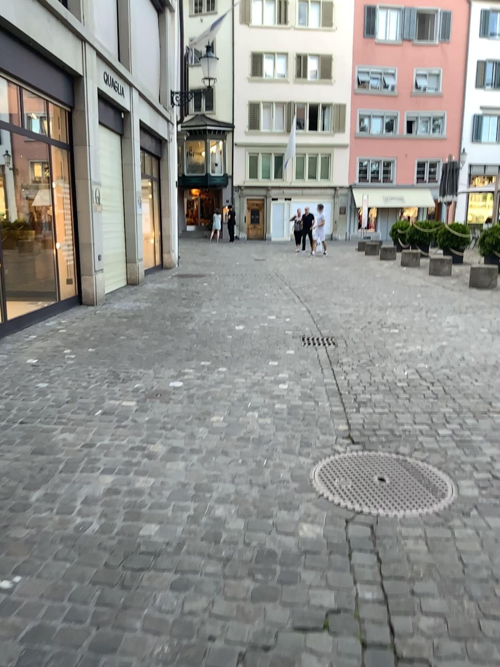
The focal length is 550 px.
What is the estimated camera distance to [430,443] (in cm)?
330

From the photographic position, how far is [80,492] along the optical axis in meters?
2.60

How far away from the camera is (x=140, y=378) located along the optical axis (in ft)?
14.6

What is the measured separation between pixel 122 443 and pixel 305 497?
1152 millimetres

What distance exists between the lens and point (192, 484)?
2.73 metres

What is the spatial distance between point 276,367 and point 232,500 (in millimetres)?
2382

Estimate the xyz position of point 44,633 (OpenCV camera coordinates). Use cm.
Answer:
(-64, 95, 172)

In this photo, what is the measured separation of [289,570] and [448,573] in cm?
59

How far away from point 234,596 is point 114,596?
1.34 feet

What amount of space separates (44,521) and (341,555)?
4.09ft

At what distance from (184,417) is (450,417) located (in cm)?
178

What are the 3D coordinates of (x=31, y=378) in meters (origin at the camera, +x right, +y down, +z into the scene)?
(-1.71, 0.41, 4.36)

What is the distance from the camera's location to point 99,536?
2.25 metres

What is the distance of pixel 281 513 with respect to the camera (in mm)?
2480

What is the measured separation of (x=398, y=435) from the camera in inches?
135

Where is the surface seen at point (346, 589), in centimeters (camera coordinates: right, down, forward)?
(35, 93, 197)

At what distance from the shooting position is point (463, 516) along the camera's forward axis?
2.48m

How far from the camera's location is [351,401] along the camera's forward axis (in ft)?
13.4
